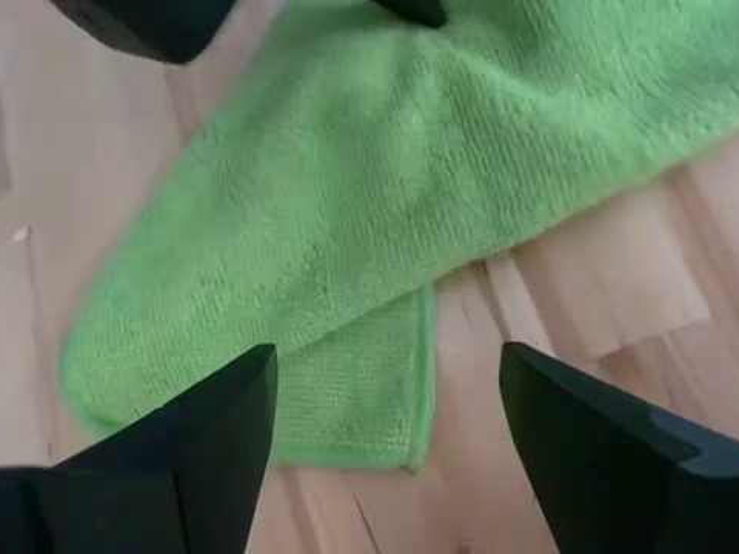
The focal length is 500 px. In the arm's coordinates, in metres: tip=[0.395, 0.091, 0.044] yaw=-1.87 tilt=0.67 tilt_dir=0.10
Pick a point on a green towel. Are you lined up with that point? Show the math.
Green towel: pixel (405, 143)
Spot straight below the gripper: (428, 377)
Gap right in the picture: about -0.003 m
Gap up in the picture: about 0.078 m
Picture right, in the arm's axes = (cos(yaw), sin(yaw)) = (cos(-1.87), sin(-1.87)) = (-0.295, -0.956)
Picture up, in the arm's axes = (-sin(yaw), cos(yaw)) = (0.956, -0.295)
Move = gap right * picture right + gap up * picture up = -0.003 * (-0.295, -0.956) + 0.078 * (0.956, -0.295) = (0.075, -0.020) m
Goal = tip + move = (0.395, 0.091) + (0.075, -0.020) = (0.470, 0.071) m
Distance to move = sqrt(0.075^2 + (-0.020)^2) = 0.078 m
Lined up (within 0.02 m)? 0.078 >= 0.02, so no
